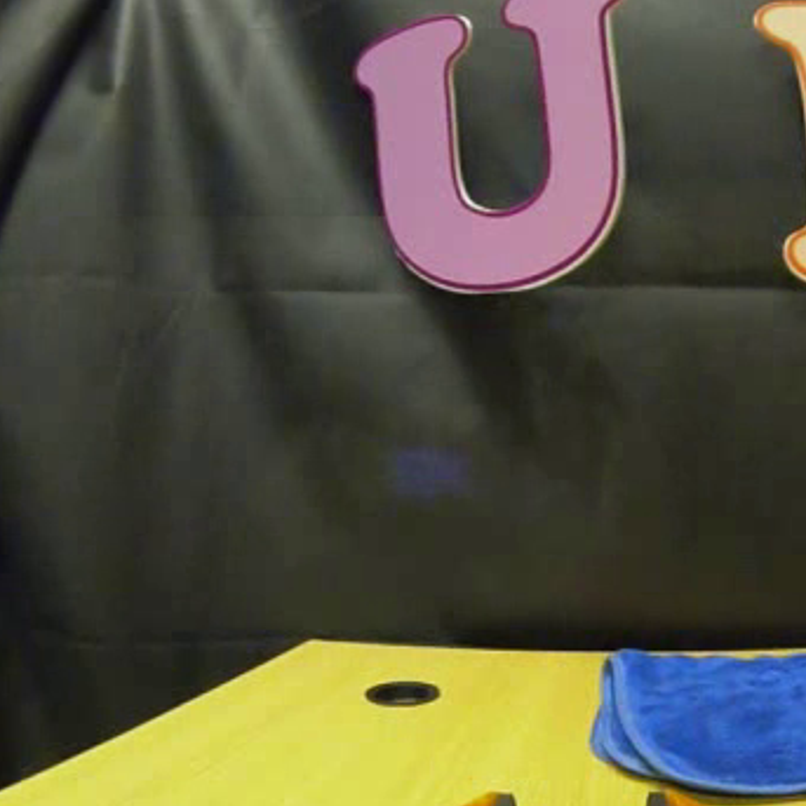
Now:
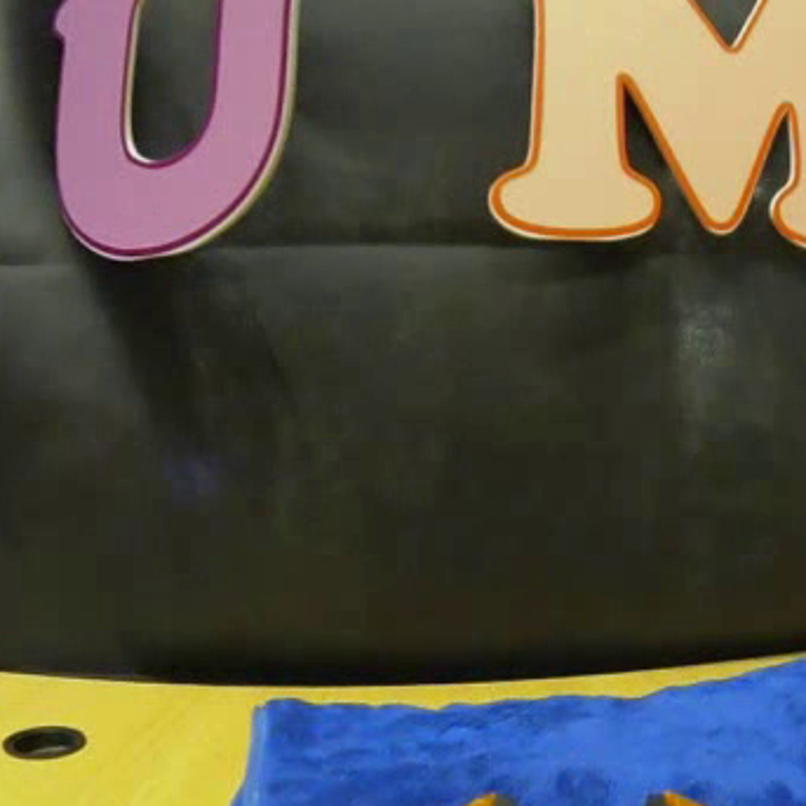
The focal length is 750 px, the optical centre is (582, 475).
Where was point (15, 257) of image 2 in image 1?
[351, 285]
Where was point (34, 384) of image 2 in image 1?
[380, 395]
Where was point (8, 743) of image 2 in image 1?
[369, 694]
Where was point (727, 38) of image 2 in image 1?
out of view
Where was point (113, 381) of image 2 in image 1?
[458, 395]
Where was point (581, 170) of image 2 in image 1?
out of view
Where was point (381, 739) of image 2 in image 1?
[713, 678]
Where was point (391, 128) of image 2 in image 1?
[691, 185]
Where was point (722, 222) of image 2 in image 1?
out of view
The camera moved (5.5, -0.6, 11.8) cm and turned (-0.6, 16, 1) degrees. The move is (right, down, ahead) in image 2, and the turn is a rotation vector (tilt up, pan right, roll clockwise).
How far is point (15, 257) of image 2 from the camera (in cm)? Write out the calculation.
In image 1: (351, 285)
Lens distortion: too large to triangulate
Estimated depth: about 42.1 cm
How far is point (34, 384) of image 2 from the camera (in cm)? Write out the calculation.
In image 1: (380, 395)
Lens distortion: too large to triangulate
Estimated depth: about 43.6 cm
